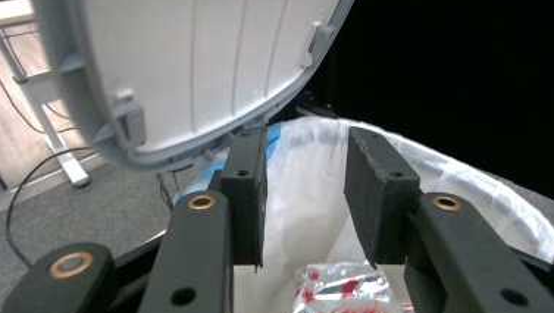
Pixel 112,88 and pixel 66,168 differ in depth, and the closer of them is pixel 112,88.
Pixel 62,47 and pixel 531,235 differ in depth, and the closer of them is pixel 62,47.
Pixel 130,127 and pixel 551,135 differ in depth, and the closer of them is pixel 130,127.
